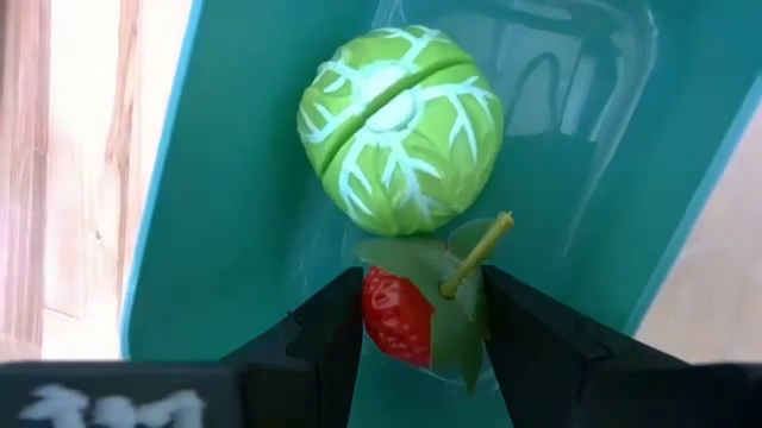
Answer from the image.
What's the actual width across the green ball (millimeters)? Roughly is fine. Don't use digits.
forty-three millimetres
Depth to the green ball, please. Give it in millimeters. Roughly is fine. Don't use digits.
eighty-one millimetres
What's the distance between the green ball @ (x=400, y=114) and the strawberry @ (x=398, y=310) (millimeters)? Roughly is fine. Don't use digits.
forty-two millimetres
